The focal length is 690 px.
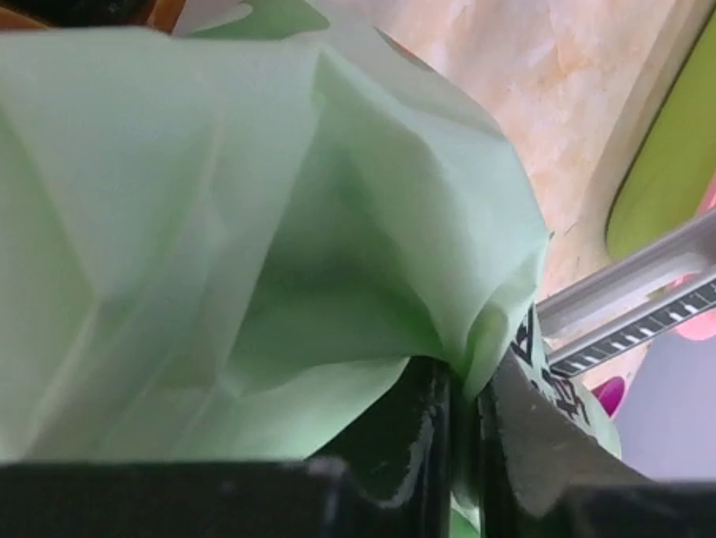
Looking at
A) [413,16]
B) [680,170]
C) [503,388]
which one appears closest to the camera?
[503,388]

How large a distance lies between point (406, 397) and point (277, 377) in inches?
1.24

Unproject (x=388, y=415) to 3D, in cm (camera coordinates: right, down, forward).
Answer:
(0.4, 2.0, 9.6)

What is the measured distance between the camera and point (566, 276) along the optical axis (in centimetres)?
53.6

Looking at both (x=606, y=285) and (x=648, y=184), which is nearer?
(x=606, y=285)

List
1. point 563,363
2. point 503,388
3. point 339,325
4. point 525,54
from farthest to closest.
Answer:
point 525,54 > point 563,363 > point 339,325 > point 503,388

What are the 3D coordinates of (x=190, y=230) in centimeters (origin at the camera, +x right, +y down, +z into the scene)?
(-2.6, -0.6, 11.5)

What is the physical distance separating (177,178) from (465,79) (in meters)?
0.242

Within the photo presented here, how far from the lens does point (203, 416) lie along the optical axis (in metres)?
0.125

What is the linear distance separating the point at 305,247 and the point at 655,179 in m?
0.457

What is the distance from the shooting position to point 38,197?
115mm

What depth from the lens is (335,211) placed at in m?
0.126

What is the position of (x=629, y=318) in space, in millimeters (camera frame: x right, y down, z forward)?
(80, 15, 192)

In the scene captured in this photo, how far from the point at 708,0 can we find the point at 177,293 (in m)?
0.539

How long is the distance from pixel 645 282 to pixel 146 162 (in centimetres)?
14.2

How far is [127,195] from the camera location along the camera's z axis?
114 millimetres

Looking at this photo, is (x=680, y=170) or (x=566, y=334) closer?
(x=566, y=334)

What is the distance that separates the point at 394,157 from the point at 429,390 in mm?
41

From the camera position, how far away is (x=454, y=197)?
0.377 ft

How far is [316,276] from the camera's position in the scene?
0.130 meters

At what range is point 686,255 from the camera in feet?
0.602

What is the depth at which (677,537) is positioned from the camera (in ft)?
0.097

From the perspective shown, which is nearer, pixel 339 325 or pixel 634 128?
pixel 339 325
